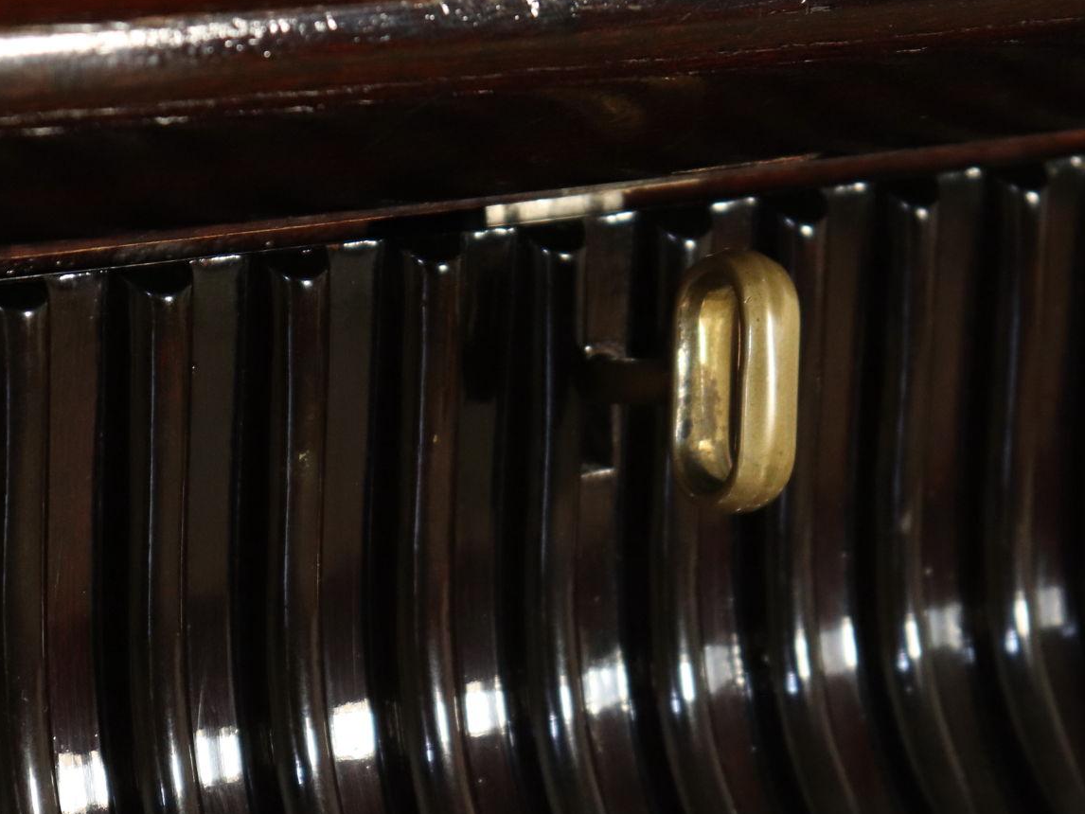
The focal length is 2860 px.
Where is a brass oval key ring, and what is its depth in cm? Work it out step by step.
Location: (736, 380)
Edges: (733, 510), (738, 251)
Size in pixels = √((738 − 733)² + (510 − 251)²) = 259 px
True size ≈ 2.6 cm
Depth = focal length × true size / size in pixels = 2860 × 2.6 / 259 = 28.7 cm
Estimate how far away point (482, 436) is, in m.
0.317
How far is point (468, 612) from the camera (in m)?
0.323
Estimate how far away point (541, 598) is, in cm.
32.8
